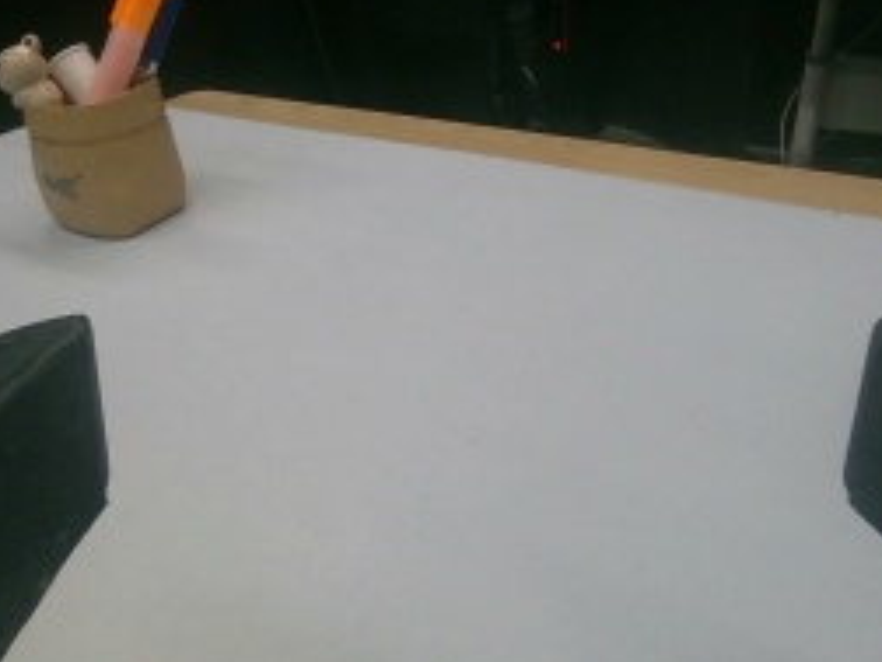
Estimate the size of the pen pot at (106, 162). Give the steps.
Physical span ≈ 7.9 cm
Opposite edges: (36, 182), (175, 148)
Span in the image = √((175 - 36)² + (182 - 148)²) = 143 px
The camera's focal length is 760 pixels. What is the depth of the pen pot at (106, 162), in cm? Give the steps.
Depth = focal length · physical span / span in the image = 760 · 7.9 / 143 = 42.0 cm
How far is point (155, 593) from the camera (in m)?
0.214
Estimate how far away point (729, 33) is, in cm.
167.3
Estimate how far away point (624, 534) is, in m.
0.217
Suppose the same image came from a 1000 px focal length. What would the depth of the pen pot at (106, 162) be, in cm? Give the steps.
Depth = focal length · physical span / span in the image = 1000 · 7.9 / 143 = 55.2 cm
